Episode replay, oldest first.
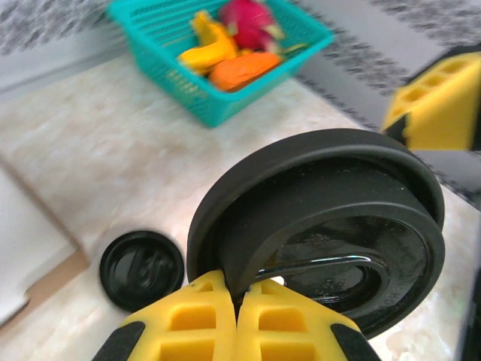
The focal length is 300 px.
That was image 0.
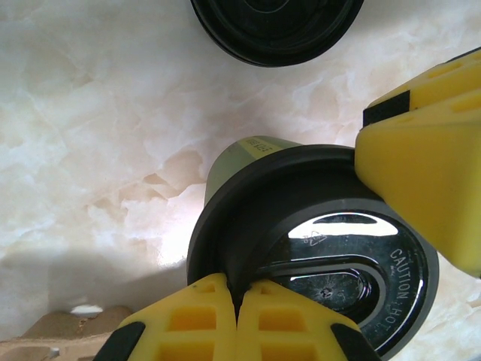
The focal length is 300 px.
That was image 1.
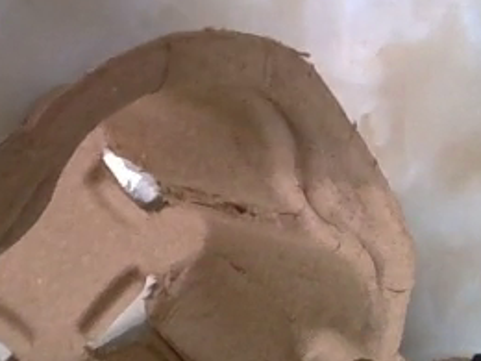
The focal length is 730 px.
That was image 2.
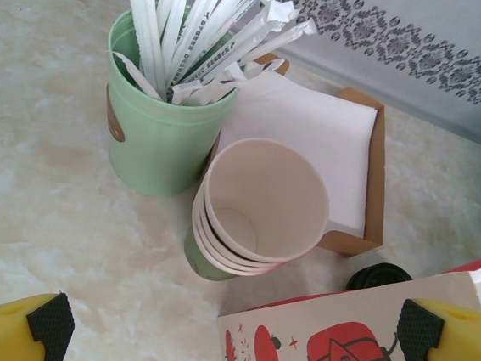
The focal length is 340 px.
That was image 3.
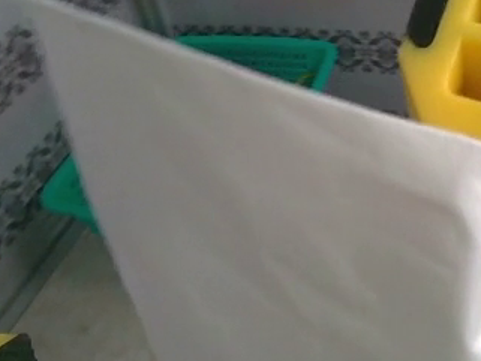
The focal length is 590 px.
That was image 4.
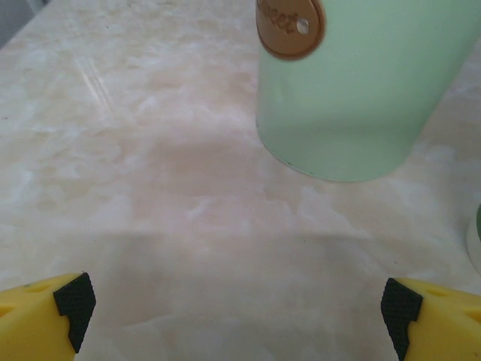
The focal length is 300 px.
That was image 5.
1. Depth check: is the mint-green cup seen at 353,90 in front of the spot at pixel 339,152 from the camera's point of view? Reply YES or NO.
YES
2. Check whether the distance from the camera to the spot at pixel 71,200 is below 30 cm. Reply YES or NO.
YES
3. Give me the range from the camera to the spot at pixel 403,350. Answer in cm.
8.4 cm.
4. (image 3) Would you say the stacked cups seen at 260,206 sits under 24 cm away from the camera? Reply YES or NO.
NO
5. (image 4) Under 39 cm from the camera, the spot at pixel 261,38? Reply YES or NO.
NO
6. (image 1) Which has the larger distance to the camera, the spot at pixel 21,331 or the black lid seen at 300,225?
Farther: the spot at pixel 21,331
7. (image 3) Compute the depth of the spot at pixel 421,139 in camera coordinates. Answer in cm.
Approximately 54.8 cm.
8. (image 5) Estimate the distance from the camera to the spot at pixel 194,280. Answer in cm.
Around 14.4 cm.
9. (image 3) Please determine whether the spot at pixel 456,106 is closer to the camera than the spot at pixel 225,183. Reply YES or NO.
NO
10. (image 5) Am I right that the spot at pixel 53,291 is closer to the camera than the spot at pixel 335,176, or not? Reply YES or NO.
YES
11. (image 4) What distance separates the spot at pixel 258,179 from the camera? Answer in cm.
The camera is 10.5 cm from the spot at pixel 258,179.
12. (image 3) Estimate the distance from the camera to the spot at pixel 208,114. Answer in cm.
The spot at pixel 208,114 sits about 24.7 cm away.
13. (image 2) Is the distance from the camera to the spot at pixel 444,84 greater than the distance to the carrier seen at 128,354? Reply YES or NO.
YES
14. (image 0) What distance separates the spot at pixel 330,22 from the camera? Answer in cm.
61.4 cm or so.
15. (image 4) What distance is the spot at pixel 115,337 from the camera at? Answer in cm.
Estimated at 65.2 cm.
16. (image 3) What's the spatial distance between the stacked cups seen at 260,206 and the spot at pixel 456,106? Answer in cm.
My estimate is 48.4 cm.
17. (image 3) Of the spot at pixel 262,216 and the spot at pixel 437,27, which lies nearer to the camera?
Pretty sure it's the spot at pixel 262,216.
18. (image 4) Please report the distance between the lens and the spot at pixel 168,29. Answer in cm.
The camera is 91.6 cm from the spot at pixel 168,29.
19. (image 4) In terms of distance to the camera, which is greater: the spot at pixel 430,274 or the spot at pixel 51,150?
The spot at pixel 51,150 lies farther out.
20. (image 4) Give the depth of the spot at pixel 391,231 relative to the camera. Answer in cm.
That's 9.2 cm.
